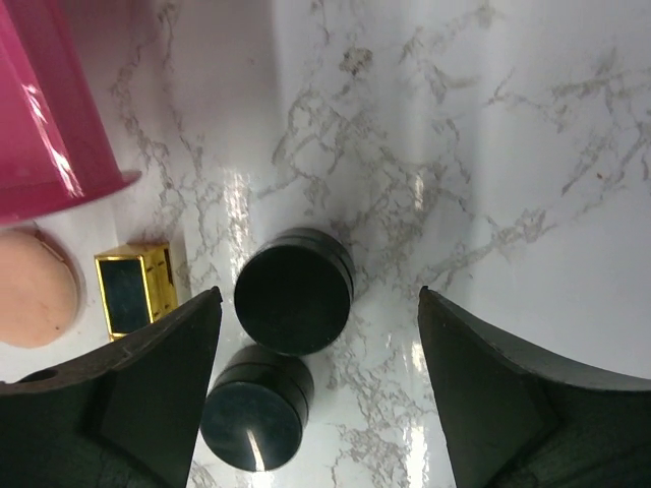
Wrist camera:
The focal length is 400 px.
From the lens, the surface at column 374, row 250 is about 17 cm away.
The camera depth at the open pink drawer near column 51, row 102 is 9 cm.
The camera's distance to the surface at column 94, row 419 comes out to 7 cm.
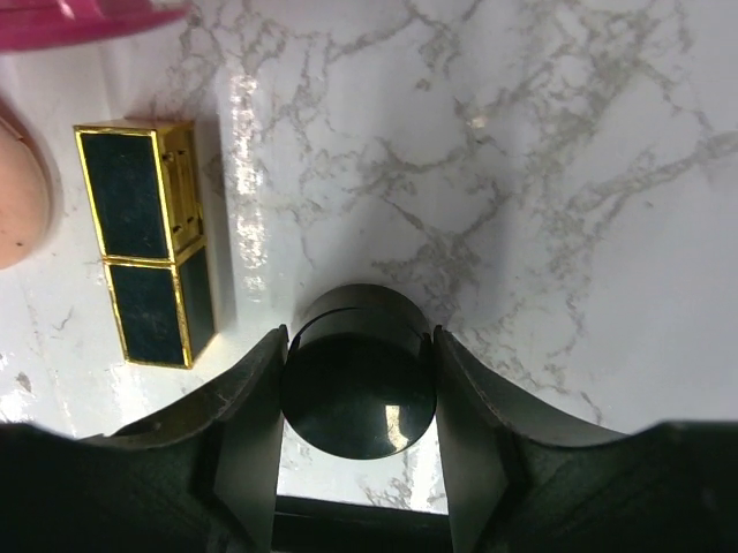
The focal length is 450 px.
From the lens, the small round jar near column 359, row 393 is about 12 cm away.
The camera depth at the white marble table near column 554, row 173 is 13 cm.
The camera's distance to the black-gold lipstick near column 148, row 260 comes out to 13 cm.
